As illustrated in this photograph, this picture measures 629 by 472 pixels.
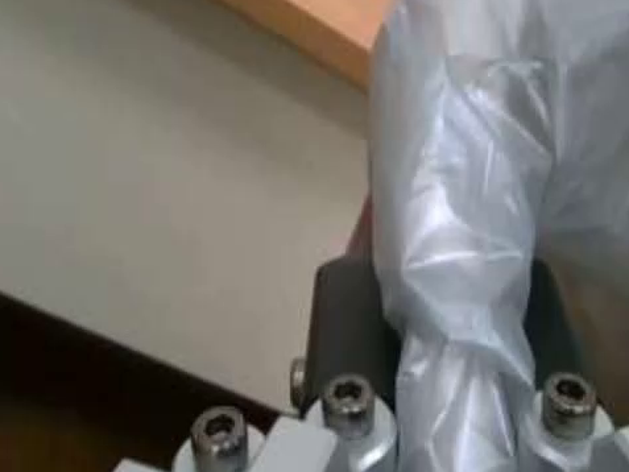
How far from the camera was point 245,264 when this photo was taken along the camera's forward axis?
12.49 inches

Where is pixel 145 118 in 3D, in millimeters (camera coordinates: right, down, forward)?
(-74, -39, 291)

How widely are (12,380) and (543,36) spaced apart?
0.573 meters

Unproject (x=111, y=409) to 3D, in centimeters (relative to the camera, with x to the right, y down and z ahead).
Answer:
(-18.8, 12.1, 62.0)

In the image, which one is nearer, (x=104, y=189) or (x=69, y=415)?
(x=104, y=189)

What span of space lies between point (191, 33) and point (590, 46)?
0.188 m

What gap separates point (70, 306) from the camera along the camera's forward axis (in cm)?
31.9

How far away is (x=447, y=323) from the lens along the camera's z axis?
10.8 centimetres

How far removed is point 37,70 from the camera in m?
0.282

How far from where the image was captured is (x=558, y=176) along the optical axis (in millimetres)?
136

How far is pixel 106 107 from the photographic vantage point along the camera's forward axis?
0.288 metres

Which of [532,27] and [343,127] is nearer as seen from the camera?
[532,27]

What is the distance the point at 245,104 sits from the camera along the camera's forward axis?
29.1cm

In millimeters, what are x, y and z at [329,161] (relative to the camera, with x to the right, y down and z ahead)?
(7, -26, 302)

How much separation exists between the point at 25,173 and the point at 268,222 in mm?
108

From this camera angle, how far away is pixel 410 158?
12.1cm

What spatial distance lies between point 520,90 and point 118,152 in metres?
0.212

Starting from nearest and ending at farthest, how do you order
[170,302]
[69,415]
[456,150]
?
[456,150] < [170,302] < [69,415]

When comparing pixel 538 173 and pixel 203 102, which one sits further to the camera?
pixel 203 102

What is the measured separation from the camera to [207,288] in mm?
320

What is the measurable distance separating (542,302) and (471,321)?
2.4 cm

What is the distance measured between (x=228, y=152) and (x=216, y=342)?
0.251 feet

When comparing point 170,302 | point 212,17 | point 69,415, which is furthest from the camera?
point 69,415
